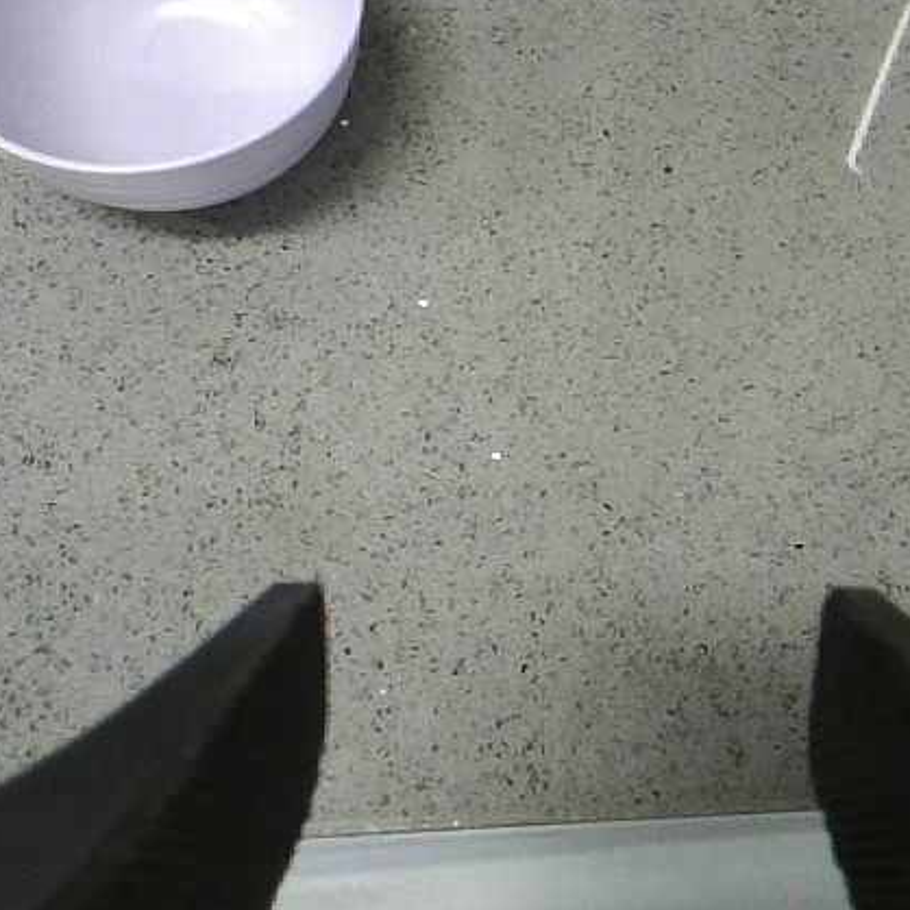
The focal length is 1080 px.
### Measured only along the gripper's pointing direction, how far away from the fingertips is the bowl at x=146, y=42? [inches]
about 12.0in

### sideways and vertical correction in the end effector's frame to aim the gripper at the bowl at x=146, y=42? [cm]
left: 14.9cm / up: 4.9cm

